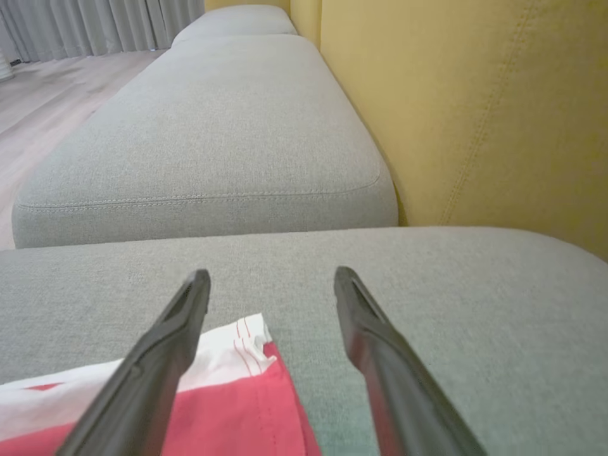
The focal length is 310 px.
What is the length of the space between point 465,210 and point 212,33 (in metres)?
1.35

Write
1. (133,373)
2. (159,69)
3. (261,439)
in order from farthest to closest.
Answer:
(159,69) > (261,439) > (133,373)

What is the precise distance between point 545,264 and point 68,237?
1.728 ft

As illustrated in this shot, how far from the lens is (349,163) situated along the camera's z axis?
45.1 centimetres

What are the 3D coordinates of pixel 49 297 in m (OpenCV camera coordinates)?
(-0.187, 0.050, 0.204)

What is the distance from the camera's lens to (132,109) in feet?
1.82

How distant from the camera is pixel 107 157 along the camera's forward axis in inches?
16.79

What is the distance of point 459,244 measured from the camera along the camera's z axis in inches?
11.42

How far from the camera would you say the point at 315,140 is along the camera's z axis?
18.98 inches

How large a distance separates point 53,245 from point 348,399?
1.426 feet

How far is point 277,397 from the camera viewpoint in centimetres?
14.9

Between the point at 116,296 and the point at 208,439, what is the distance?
129mm

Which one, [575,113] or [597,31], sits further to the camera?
[575,113]

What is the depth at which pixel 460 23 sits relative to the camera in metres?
0.35

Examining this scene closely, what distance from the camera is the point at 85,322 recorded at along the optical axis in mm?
187

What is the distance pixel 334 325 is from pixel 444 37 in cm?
35.7

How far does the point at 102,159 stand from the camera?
0.42 metres

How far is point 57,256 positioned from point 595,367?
1.298 ft

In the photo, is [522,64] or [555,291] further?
[522,64]

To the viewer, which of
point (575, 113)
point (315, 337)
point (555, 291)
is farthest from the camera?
point (575, 113)

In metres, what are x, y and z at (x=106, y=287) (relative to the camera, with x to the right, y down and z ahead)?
(-0.147, 0.044, 0.215)

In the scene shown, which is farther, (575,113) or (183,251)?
(575,113)

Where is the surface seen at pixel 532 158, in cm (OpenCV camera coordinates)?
(23.8, -7.2, 35.5)
